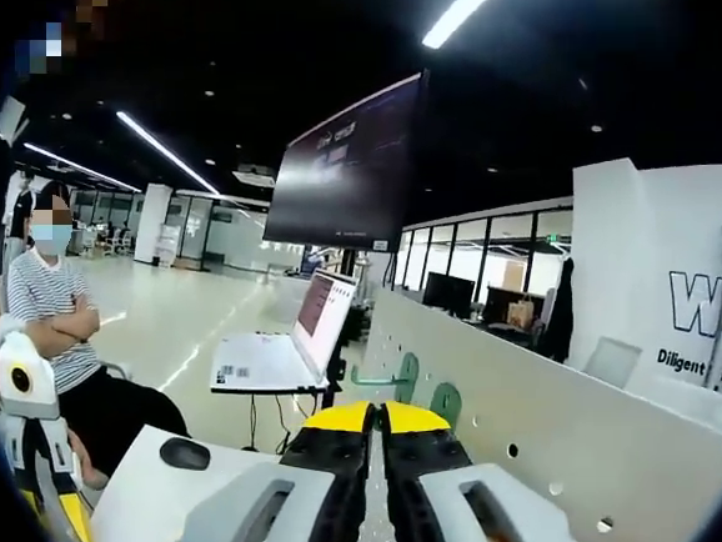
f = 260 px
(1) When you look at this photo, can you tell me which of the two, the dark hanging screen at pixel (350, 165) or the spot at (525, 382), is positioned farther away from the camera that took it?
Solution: The dark hanging screen at pixel (350, 165), by depth.
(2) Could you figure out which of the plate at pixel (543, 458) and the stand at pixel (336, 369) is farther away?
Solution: That's the stand.
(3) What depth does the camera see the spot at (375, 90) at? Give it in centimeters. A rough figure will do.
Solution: Somewhere near 49 cm.
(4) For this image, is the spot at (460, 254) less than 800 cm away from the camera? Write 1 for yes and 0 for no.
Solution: 1
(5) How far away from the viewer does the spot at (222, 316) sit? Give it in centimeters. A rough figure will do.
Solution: Roughly 342 cm from the viewpoint.
